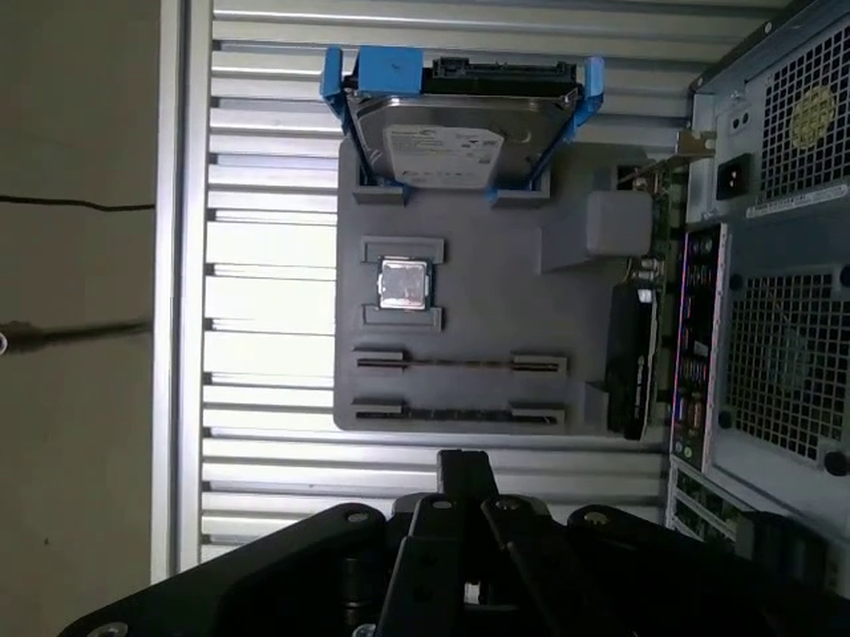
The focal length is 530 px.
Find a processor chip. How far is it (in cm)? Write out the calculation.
Pixel: (403, 278)
Opposite edges: (377, 283), (429, 285)
Apparent size = √((429 − 377)² + (285 − 283)²) = 52 px
Real size ≈ 3.5 cm
Distance = focal length × real size / apparent size = 530 × 3.5 / 52 = 35.7 cm
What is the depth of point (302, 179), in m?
0.373
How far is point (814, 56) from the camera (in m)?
0.270
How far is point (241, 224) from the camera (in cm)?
37.4
